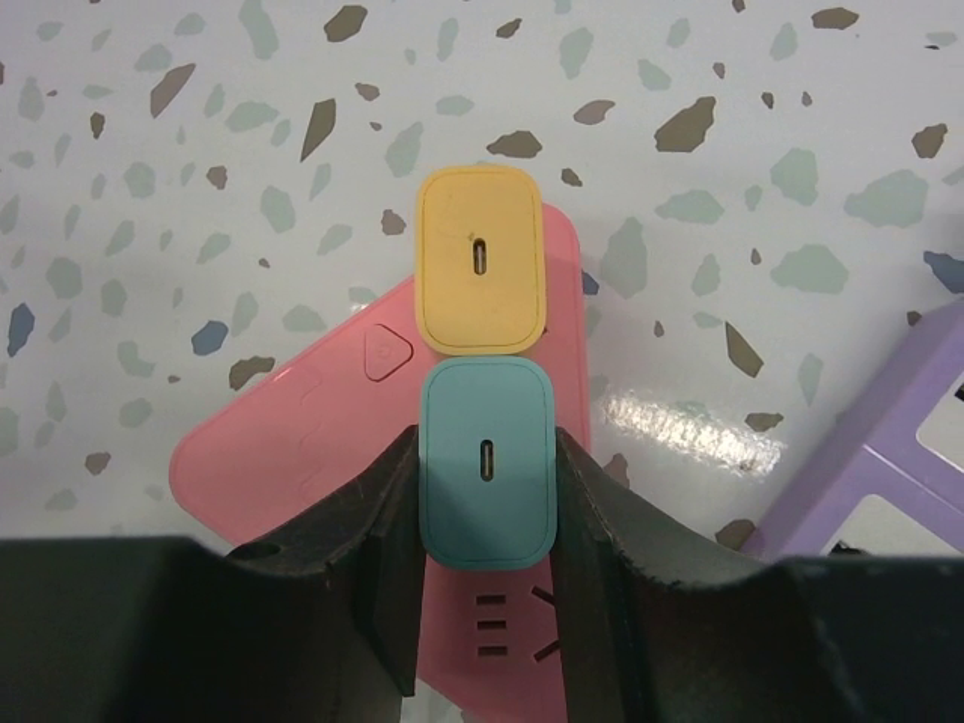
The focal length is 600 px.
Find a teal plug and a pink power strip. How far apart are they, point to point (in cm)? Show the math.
Teal plug: at (487, 425), depth: about 12.1 cm
Pink power strip: at (312, 425), depth: about 15.9 cm
Offset across the image: about 4.8 cm
Depth offset = 15.9 - 12.1 = 3.8 cm
Distance = sqrt(offset across the image^2 + depth offset^2) = sqrt(4.8^2 + 3.8^2) = 6.1 cm
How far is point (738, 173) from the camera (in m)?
0.193
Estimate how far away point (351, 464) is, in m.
0.156
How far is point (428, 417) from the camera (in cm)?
12.2
